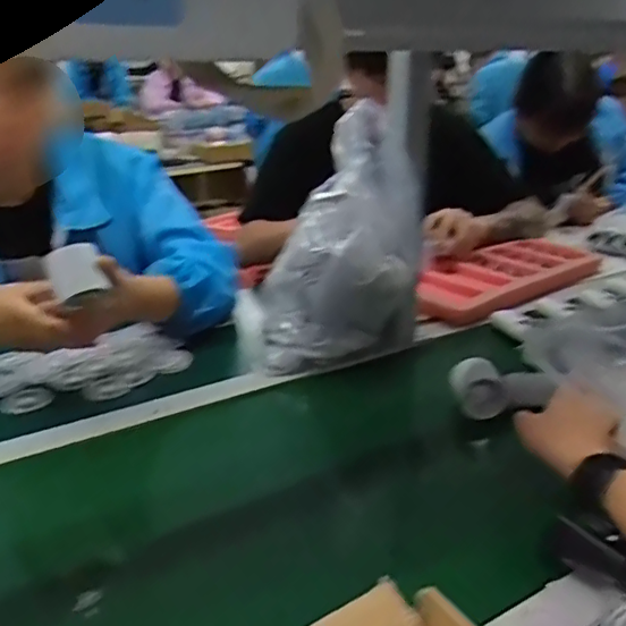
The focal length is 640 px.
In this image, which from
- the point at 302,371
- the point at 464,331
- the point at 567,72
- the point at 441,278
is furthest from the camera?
the point at 567,72

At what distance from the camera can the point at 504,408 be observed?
72.5cm

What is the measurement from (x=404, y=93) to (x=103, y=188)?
0.47 m

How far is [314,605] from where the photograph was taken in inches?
32.29

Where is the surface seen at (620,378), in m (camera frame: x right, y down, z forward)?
(0.269, 0.057, 0.560)

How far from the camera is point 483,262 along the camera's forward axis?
3.807 ft

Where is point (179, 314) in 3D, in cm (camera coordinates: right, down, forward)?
(-18.7, 0.2, 90.0)

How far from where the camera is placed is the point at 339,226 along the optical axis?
77.0 cm

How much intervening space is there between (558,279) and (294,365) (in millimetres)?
591

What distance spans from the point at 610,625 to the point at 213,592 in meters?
0.52

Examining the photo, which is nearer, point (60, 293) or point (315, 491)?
point (60, 293)

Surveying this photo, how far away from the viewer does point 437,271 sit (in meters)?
1.14

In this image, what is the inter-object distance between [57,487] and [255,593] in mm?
308

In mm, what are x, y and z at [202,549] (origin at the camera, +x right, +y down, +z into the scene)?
(-142, 303, 822)

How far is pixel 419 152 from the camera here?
0.80 meters

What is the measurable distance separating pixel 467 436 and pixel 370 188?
314 mm

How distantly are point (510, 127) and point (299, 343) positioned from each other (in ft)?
3.14

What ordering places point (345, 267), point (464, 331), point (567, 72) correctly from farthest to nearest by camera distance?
point (567, 72) → point (464, 331) → point (345, 267)

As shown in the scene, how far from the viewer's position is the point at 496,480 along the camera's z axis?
62.6 centimetres

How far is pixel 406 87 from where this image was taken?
74.9 cm

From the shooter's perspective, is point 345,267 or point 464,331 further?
point 464,331

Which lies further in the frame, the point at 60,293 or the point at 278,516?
the point at 278,516

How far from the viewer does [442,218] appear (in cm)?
113.6
